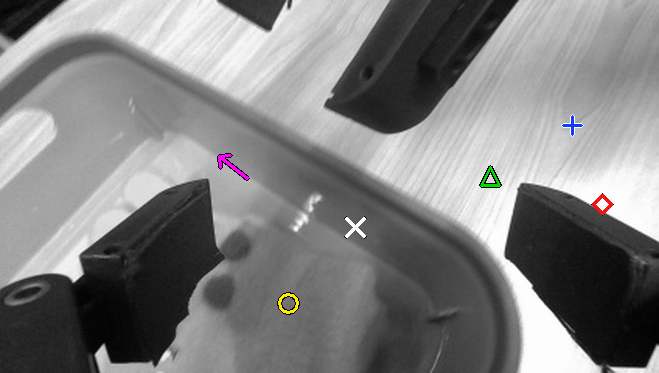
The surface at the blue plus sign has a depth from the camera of 0.225 m.
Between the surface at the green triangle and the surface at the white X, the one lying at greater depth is the surface at the green triangle.
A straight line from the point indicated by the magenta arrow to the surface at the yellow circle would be 0.144 m long.
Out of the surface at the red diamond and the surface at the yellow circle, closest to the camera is the surface at the yellow circle.
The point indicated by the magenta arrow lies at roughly 0.241 m from the camera.
